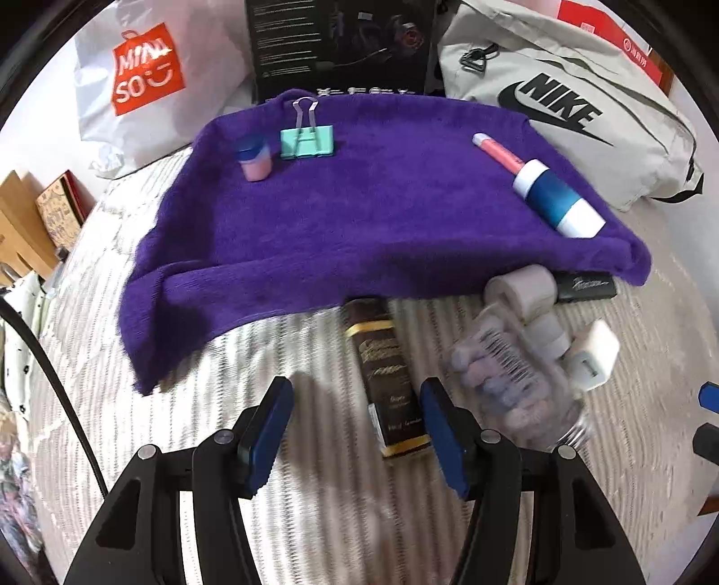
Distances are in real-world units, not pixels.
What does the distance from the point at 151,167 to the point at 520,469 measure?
39.7cm

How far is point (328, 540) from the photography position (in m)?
0.091

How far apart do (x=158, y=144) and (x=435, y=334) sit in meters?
0.339

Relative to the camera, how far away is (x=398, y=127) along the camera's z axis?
0.223m

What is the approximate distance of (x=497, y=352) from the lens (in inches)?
3.95

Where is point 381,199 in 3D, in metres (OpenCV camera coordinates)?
(0.018, -0.076, 0.174)

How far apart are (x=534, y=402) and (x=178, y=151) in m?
0.395

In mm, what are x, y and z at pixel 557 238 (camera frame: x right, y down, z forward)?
(112, -41, 120)

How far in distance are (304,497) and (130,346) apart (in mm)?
102

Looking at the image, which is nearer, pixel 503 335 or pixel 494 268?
pixel 503 335

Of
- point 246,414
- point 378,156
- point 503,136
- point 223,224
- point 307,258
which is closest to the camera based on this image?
point 246,414

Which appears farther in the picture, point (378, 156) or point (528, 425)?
point (378, 156)

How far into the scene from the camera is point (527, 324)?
0.395ft

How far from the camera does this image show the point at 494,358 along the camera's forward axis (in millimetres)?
103

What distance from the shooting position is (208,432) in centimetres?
11.2

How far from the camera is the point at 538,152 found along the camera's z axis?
19.6 centimetres

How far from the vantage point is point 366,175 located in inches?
7.36
